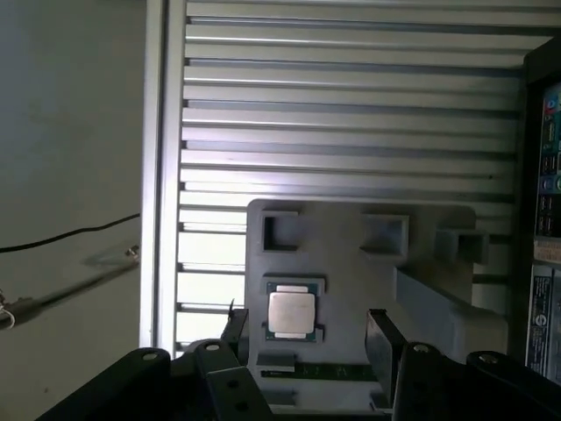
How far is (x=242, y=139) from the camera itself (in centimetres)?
33.4

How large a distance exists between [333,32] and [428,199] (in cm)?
18.3

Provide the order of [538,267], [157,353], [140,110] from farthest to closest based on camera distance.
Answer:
[140,110] → [538,267] → [157,353]

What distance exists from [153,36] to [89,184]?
1.024 m

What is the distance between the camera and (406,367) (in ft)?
0.316

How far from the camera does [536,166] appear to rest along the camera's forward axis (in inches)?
12.20

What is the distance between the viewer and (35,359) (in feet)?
4.020

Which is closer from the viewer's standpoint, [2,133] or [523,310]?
[523,310]

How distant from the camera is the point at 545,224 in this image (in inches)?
11.86

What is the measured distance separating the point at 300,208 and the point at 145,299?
176 millimetres

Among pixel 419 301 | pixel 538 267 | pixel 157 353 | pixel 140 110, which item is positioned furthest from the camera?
pixel 140 110

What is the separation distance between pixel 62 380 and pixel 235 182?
1320 millimetres

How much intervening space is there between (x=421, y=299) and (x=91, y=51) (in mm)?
1348

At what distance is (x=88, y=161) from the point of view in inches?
47.02

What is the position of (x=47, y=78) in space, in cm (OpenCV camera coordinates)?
(-81.0, -47.2, 118.8)

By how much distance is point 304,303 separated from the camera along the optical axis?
0.317m

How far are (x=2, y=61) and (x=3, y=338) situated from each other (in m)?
0.972

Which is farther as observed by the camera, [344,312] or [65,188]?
[65,188]

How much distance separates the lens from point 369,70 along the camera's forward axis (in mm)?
329

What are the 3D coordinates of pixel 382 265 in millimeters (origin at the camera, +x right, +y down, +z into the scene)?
(96, 48, 329)

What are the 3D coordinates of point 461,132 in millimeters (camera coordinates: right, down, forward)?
(173, -78, 330)

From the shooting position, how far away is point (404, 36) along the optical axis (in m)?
0.327
